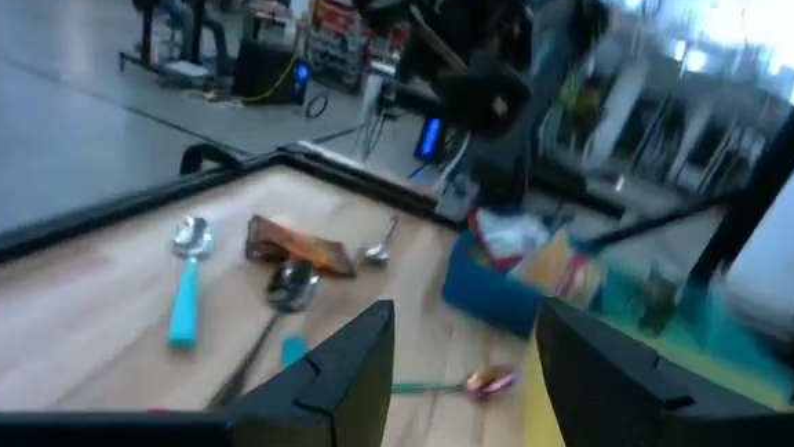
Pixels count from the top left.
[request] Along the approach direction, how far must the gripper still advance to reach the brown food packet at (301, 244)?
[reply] ~37.4 cm
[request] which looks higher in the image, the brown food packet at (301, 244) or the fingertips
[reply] The brown food packet at (301, 244)
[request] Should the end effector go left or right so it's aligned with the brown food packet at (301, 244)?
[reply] Left
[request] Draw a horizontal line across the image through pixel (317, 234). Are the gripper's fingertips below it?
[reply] Yes
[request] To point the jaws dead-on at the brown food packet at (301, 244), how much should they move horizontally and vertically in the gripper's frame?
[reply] 15.4 cm to the left, 12.3 cm down
